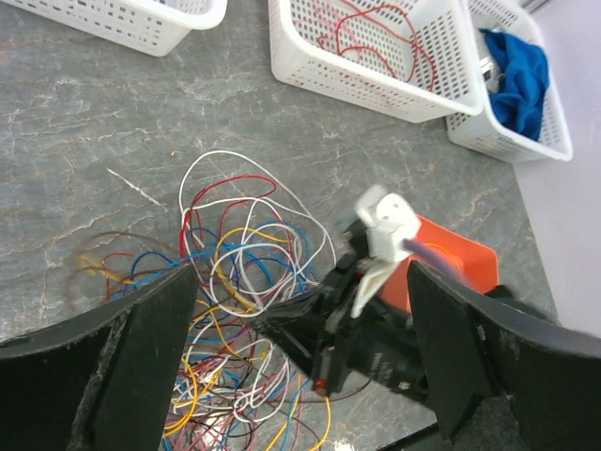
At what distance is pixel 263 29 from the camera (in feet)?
1.66

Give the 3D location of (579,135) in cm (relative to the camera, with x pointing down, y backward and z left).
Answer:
(-17.5, -70.0, -52.7)

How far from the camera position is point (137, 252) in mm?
348

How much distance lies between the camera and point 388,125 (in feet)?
1.93

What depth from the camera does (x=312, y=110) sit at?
1.683 feet

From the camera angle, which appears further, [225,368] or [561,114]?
[561,114]

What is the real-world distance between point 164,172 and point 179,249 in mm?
83

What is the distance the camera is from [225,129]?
434 millimetres

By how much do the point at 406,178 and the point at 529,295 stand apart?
336 millimetres

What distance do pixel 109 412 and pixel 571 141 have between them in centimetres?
87.0

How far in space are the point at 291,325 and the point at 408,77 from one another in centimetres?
52.1

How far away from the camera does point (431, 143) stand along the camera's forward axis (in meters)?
0.64

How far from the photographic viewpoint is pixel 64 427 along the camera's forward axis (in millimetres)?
69

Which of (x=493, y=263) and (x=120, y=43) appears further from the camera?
(x=493, y=263)

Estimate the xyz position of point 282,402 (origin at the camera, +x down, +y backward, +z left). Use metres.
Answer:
(0.182, -0.378, 0.024)

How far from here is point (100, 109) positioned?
366 millimetres

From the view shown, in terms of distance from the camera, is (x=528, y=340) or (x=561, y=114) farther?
(x=561, y=114)
